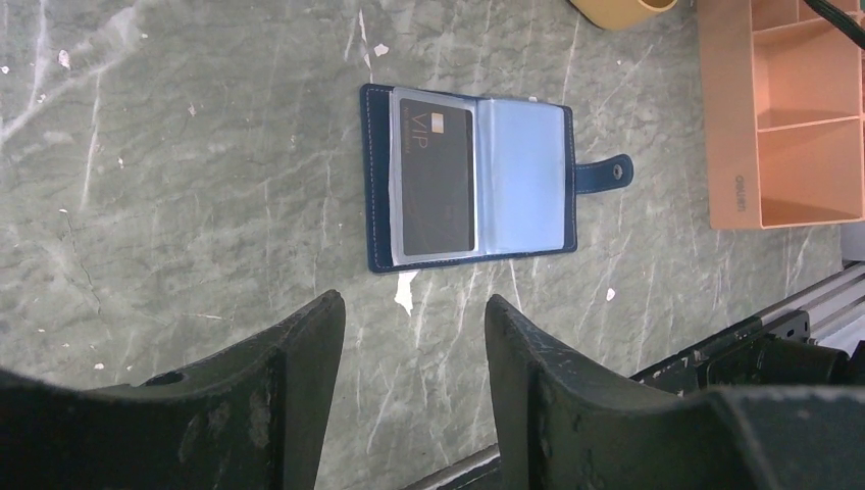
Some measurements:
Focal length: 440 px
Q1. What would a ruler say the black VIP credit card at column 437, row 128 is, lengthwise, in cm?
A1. Probably 8.5 cm.

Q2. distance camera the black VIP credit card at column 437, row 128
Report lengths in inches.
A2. Roughly 9.9 in.

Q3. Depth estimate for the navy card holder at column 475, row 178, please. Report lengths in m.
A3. It's 0.269 m away.

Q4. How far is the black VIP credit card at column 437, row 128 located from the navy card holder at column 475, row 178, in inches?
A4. The distance is about 1.5 in.

